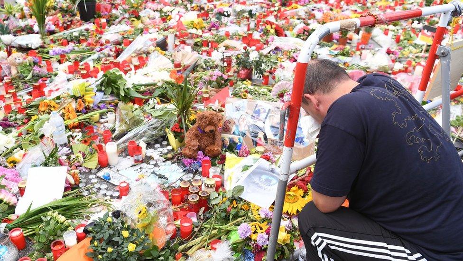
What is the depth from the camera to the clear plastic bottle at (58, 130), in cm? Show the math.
Opposite edges: (54, 111), (61, 145)
True size across the view ≈ 33.3 cm
Apparent size = √((61 - 54)² + (145 - 111)²) = 35 px
Focal length ≈ 350 px
Depth = focal length · true size / apparent size = 350 · 33.3 / 35 = 333.0 cm
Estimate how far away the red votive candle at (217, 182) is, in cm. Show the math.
Opposite edges: (213, 174), (218, 191)
True size across the view ≈ 13.6 cm
Apparent size = √((218 - 213)² + (191 - 174)²) = 18 px
Depth = focal length · true size / apparent size = 350 · 13.6 / 18 = 264.4 cm
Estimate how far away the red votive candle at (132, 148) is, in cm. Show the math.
Opposite edges: (133, 140), (129, 155)
True size across the view ≈ 15.1 cm
Apparent size = √((133 - 129)² + (155 - 140)²) = 16 px
Depth = focal length · true size / apparent size = 350 · 15.1 / 16 = 330.3 cm
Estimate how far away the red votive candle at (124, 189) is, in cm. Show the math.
Opposite edges: (122, 181), (121, 197)
True size across the view ≈ 12.8 cm
Apparent size = √((122 - 121)² + (197 - 181)²) = 16 px
Depth = focal length · true size / apparent size = 350 · 12.8 / 16 = 280.0 cm
